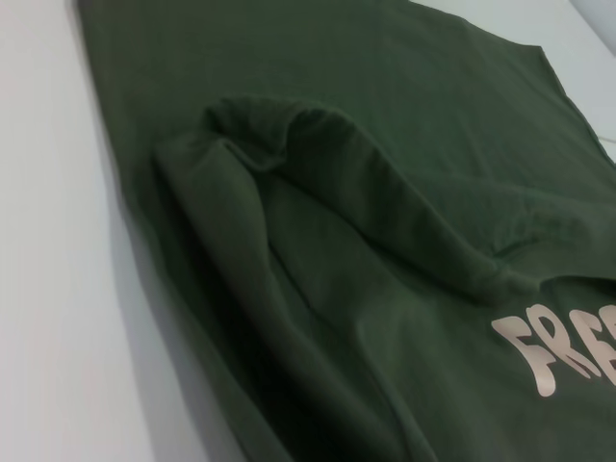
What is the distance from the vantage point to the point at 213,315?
21.7 cm

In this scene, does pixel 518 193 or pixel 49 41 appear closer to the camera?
pixel 49 41

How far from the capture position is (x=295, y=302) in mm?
236

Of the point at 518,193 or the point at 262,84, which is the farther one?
the point at 518,193

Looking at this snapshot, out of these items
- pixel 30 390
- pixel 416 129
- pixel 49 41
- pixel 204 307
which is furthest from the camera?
pixel 416 129

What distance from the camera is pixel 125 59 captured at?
272mm

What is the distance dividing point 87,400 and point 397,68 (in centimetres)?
32.4

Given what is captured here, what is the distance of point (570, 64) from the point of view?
70.2cm

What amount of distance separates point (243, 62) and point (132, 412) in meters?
0.203

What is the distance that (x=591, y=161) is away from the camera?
0.529 m

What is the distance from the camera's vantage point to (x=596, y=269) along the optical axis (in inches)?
16.04

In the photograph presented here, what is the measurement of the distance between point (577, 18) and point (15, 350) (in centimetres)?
92.5

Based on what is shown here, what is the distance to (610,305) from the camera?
390mm

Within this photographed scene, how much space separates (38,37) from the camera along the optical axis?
0.836 feet

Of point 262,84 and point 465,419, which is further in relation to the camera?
point 262,84

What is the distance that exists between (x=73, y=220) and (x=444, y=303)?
179mm

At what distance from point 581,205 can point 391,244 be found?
23.7 cm

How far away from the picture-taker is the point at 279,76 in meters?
0.330

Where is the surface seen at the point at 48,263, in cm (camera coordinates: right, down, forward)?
(-8.4, 0.9, 19.6)

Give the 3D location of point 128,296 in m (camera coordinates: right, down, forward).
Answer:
(-0.060, 0.022, 0.205)

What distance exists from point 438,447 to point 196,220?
12.8 centimetres

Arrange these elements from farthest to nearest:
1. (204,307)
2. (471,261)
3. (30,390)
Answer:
(471,261)
(204,307)
(30,390)

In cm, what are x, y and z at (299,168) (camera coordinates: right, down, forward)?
(-0.1, -3.2, 28.4)
